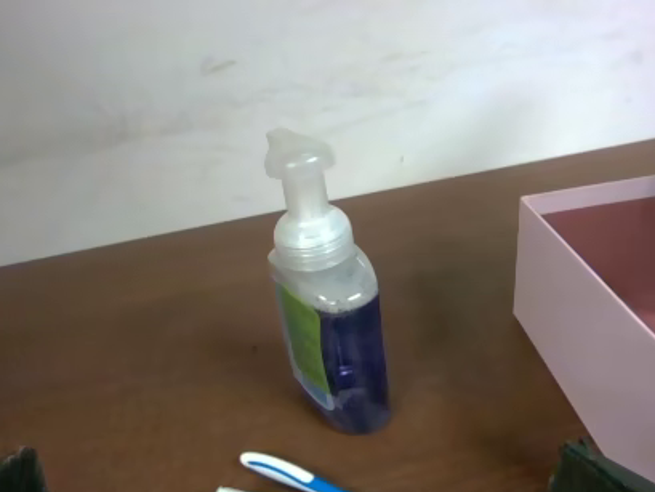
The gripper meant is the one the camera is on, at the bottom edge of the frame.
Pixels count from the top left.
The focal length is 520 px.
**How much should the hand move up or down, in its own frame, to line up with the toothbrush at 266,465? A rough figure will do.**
Down by 0.15 m.

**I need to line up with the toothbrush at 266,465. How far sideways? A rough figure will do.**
Left by 0.02 m.

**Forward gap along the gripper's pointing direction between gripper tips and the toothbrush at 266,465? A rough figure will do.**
About 0.15 m.

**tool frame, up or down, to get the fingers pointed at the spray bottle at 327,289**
Down.

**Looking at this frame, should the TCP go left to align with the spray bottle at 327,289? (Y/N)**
N.

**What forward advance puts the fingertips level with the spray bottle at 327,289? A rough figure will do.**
About 0.17 m.

